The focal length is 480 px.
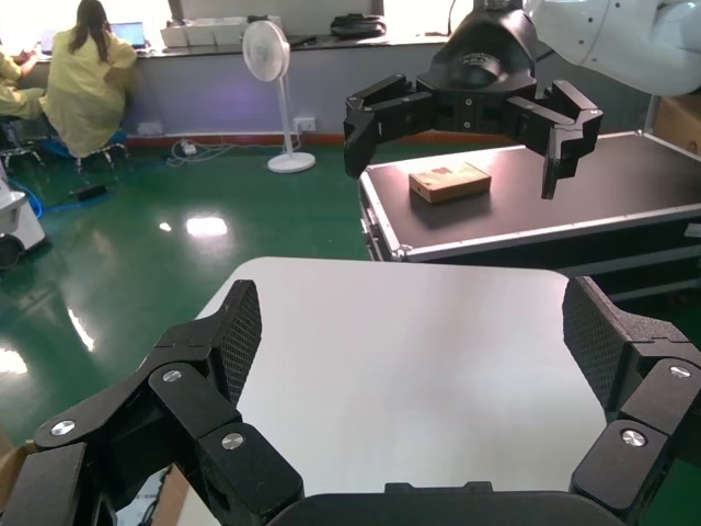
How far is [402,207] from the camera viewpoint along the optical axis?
54.41 inches

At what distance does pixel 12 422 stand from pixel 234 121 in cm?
274.2

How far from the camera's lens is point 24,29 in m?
3.503

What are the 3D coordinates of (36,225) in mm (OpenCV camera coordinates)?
(-1689, -203, 2667)

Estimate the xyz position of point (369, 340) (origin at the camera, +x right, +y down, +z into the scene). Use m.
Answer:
(0.030, 0.116, 0.713)

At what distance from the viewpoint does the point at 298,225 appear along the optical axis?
9.352 ft

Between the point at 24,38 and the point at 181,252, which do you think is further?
the point at 24,38

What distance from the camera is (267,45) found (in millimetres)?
2802

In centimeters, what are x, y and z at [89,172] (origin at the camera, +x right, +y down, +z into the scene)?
(-184.6, -64.0, 349.0)

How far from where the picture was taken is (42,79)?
348.4cm

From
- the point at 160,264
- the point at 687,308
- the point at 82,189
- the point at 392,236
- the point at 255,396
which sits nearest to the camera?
the point at 255,396

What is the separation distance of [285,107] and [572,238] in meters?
2.543

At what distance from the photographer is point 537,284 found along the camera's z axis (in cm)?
80.6

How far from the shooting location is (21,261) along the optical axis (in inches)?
99.46

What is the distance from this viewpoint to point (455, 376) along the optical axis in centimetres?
64.2

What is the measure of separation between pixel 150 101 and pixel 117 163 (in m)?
0.573

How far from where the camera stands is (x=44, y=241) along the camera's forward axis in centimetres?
269.1

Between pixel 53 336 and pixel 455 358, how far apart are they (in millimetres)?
1949

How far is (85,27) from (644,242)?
3379mm

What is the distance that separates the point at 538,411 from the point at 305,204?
2.604 m

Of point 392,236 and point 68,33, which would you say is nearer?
point 392,236

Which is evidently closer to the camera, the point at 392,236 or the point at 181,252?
the point at 392,236

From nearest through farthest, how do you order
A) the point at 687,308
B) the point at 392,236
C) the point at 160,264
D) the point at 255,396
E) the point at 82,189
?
1. the point at 255,396
2. the point at 392,236
3. the point at 687,308
4. the point at 160,264
5. the point at 82,189
